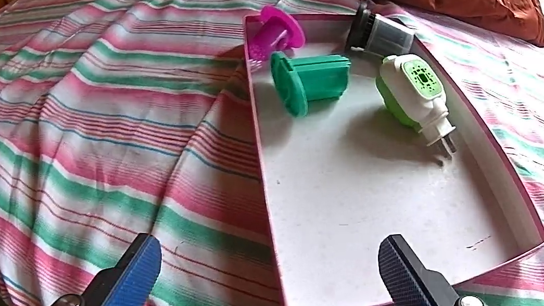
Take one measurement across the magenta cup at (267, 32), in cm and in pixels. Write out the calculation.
Actual span ≈ 5.2 cm
Edge pixels: (247, 40), (297, 21)
Span in pixels = √((297 - 247)² + (40 - 21)²) = 53 px
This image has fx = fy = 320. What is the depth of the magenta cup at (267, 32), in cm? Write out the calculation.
Distance from the camera = focal length × actual span / span in pixels = 320 × 5.2 / 53 = 31.4 cm
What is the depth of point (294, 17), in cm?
33.1
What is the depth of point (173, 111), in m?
0.274
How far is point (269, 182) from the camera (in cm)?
21.9
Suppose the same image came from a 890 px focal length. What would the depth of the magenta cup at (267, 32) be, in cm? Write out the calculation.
Distance from the camera = focal length × actual span / span in pixels = 890 × 5.2 / 53 = 87.3 cm
